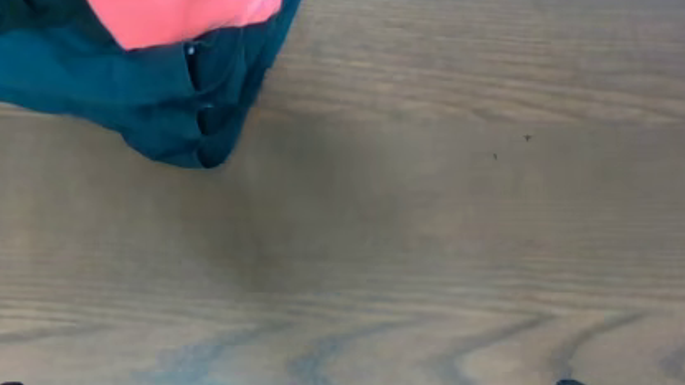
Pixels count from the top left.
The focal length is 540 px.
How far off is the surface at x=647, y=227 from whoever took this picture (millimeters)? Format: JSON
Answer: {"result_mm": 499}
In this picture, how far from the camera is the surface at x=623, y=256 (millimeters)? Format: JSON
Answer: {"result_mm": 485}
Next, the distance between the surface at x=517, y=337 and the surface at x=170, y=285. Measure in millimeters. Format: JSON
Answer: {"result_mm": 286}
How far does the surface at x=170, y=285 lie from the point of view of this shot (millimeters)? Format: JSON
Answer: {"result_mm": 420}
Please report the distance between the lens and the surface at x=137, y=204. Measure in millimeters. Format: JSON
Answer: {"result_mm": 438}
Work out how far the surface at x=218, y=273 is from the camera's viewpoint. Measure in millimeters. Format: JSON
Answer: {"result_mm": 429}
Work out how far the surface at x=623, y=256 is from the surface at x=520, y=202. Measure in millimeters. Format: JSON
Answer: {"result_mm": 98}
